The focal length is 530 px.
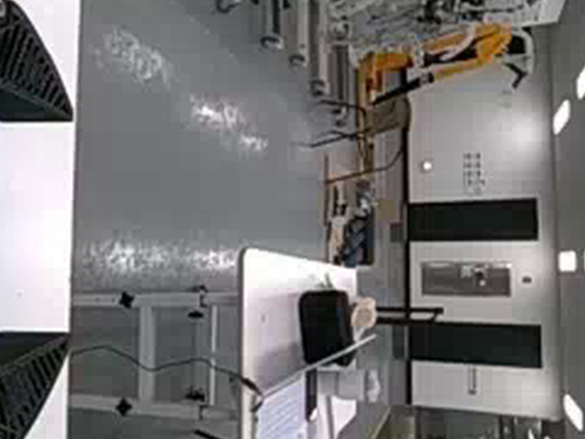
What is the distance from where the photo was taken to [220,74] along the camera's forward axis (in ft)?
8.985

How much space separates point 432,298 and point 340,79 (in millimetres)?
5475

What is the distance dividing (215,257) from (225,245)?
0.143 m

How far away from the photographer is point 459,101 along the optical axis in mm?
9135

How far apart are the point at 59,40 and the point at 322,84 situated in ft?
12.920

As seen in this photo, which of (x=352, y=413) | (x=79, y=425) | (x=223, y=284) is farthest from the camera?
(x=223, y=284)

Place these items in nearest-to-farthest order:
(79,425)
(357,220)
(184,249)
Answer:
1. (79,425)
2. (184,249)
3. (357,220)

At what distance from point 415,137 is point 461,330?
11.191 feet

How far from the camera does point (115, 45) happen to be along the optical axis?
1.897 m

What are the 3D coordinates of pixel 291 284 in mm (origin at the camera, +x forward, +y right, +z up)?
(1444, -7, -177)

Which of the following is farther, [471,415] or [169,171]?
[471,415]

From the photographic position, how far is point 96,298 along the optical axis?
4.552 ft

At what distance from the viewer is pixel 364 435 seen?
6.558m

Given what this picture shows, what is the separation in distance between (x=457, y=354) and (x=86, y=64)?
28.544ft

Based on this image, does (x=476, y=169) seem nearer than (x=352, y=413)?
No

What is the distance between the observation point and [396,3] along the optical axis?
483.0 centimetres

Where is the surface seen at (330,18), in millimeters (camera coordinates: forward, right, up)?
(4543, 310, 1712)

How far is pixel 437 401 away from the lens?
9067mm

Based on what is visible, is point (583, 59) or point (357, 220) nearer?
point (357, 220)

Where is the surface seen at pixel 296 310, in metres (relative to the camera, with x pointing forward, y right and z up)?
(1.475, 0.007, -0.256)

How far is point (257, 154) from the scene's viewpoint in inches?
127.05

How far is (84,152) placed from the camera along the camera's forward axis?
1.733m

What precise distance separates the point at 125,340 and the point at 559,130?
8349mm
